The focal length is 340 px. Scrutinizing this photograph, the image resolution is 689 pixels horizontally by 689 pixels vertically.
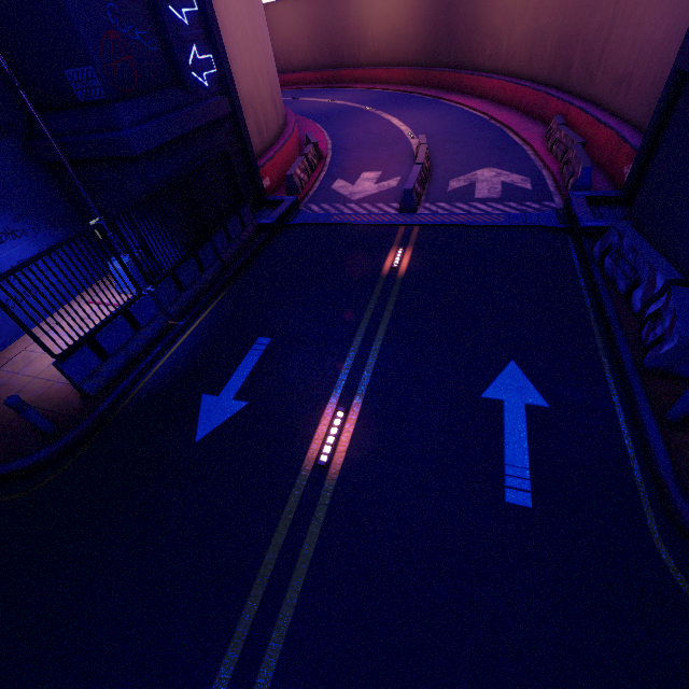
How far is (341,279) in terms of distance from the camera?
9.96 m

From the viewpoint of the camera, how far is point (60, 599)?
4.91 meters

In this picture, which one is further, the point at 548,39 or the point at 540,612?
the point at 548,39

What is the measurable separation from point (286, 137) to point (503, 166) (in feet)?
34.7

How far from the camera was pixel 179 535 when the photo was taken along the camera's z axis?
5332 mm

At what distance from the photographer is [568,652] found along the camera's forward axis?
12.6 feet

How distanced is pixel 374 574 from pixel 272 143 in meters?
18.2

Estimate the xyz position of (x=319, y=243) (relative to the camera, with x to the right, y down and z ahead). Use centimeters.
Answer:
(-86, -343, 1173)

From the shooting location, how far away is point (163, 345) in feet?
27.9

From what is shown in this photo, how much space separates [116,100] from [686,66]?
1285 centimetres

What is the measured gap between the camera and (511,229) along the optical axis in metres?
10.7

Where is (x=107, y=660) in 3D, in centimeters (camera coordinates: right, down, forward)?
(-299, 398, 434)

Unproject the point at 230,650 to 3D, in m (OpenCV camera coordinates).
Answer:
(-1.40, 3.78, 4.25)

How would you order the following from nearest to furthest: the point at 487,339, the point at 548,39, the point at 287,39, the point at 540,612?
the point at 540,612 < the point at 487,339 < the point at 548,39 < the point at 287,39

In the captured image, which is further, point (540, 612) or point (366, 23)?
point (366, 23)

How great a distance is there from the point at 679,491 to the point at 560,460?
139 centimetres

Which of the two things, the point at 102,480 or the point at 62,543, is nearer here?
the point at 62,543

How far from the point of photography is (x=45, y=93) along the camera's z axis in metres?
8.71

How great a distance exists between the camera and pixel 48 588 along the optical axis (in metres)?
5.03

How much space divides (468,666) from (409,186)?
486 inches

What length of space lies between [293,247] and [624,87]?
13.3 m

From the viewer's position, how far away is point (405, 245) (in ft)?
35.7

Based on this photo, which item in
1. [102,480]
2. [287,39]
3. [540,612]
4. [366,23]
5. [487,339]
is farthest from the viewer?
[287,39]
